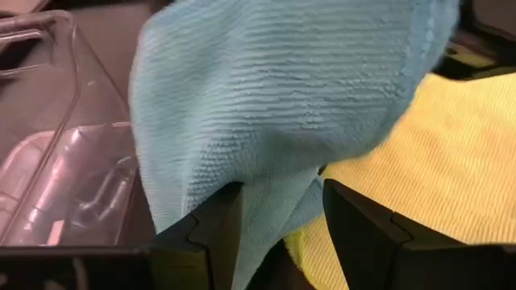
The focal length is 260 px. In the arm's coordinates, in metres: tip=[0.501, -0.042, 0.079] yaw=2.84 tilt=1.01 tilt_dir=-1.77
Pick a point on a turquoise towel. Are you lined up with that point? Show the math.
Turquoise towel: at (275, 83)
Going straight down, the gripper lands at: (286, 204)
Error right in the image ≈ 0.002 m
Error up in the image ≈ 0.018 m
Image right, in the arm's axes = (cos(yaw), sin(yaw)) = (cos(2.84), sin(2.84)) = (-0.955, 0.297)
Image up, in the arm's axes = (-sin(yaw), cos(yaw)) = (-0.297, -0.955)
Move = error right · image right + error up · image up = 0.002 · (-0.955, 0.297) + 0.018 · (-0.297, -0.955) = (-0.007, -0.017) m
New position = tip + move = (0.501, -0.042) + (-0.007, -0.017) = (0.494, -0.059) m
Distance to move = √((-0.007)² + (-0.017)²) = 0.018 m
Lined up (within 0.02 m)? 0.018 < 0.02, so yes
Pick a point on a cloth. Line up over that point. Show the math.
Cloth: at (436, 173)
Going straight down, the gripper lands at: (286, 204)
Error right in the image ≈ 0.101 m
Error up in the image ≈ 0.043 m
Image right, in the arm's axes = (cos(yaw), sin(yaw)) = (cos(2.84), sin(2.84)) = (-0.955, 0.297)
Image up, in the arm's axes = (-sin(yaw), cos(yaw)) = (-0.297, -0.955)
Move = error right · image right + error up · image up = 0.101 · (-0.955, 0.297) + 0.043 · (-0.297, -0.955) = (-0.109, -0.011) m
New position = tip + move = (0.501, -0.042) + (-0.109, -0.011) = (0.392, -0.053) m
Distance to move = √((-0.109)² + (-0.011)²) = 0.110 m
Lined up before the move (within 0.02 m)? 0.110 ≥ 0.02, so no
